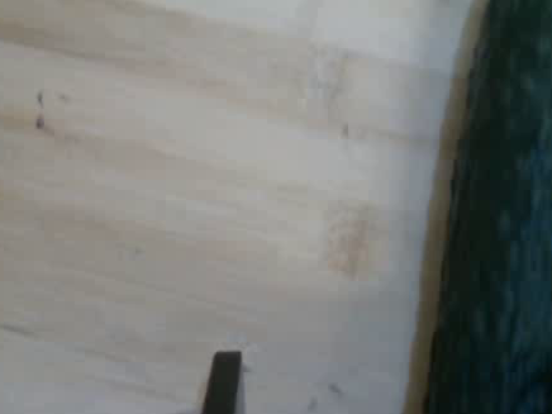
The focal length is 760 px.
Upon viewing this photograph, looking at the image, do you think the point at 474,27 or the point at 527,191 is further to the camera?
the point at 474,27

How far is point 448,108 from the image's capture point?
0.238 meters

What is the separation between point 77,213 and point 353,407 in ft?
0.324

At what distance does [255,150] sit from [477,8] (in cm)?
8.5

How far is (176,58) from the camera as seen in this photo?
0.244m

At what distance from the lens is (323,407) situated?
211mm

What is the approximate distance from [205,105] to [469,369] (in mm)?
112

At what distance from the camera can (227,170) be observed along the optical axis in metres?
0.233

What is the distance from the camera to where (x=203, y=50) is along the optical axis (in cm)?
24.5

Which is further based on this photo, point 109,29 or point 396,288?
point 109,29

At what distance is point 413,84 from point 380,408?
0.100 meters

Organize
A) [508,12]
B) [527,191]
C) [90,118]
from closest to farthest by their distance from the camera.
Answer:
[527,191] → [508,12] → [90,118]

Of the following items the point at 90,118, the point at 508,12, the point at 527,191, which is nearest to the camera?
the point at 527,191

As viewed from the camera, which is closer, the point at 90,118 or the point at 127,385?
the point at 127,385

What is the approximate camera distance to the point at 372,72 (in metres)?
0.242

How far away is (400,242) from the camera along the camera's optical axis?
0.740 ft

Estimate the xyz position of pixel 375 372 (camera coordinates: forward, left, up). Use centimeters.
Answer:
(21.4, -2.8, -4.7)

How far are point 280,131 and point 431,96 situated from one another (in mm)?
48

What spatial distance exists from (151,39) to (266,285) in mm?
88

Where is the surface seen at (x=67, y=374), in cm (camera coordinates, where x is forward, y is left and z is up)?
(21.5, 5.9, -4.7)

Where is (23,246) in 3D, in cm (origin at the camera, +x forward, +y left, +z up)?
(22.6, 7.5, -1.2)

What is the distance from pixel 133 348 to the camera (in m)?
0.217

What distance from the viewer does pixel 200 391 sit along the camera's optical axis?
21.3 cm
